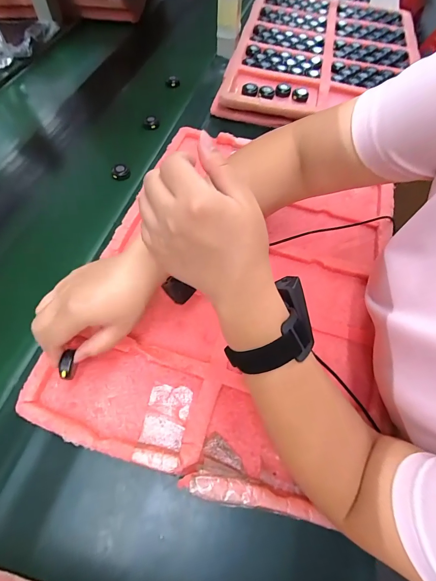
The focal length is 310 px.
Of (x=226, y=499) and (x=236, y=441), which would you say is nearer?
(x=226, y=499)

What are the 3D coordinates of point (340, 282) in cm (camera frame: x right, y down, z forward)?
(16.8, -1.1, 43.3)

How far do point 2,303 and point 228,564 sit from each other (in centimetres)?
40.4

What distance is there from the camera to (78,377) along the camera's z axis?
34.5cm

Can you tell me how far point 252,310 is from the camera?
23.9cm

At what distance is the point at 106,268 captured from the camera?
11.47 inches

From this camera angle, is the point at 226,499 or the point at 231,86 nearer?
the point at 226,499

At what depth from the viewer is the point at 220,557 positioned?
1.017ft

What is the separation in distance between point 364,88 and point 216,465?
717 mm

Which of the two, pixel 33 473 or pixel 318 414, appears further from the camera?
pixel 33 473

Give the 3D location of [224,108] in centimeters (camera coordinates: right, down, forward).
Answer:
(1.2, -35.0, 59.6)

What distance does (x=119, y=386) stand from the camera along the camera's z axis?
1.133ft

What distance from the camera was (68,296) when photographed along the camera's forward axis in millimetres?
274

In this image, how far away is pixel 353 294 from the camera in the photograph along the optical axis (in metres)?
0.421

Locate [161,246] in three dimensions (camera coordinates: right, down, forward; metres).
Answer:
(-0.042, -0.033, 0.233)

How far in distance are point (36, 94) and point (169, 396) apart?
77.5 centimetres

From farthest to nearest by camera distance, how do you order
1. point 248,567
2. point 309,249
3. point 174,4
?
point 174,4
point 309,249
point 248,567

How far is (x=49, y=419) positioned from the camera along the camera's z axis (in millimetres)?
313

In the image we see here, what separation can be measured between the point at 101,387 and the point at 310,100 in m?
0.609

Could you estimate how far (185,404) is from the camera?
34.3 cm

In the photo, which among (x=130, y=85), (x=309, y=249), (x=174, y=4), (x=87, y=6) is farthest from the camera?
(x=174, y=4)

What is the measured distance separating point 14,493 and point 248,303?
300 millimetres

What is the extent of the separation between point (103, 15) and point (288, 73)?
559mm
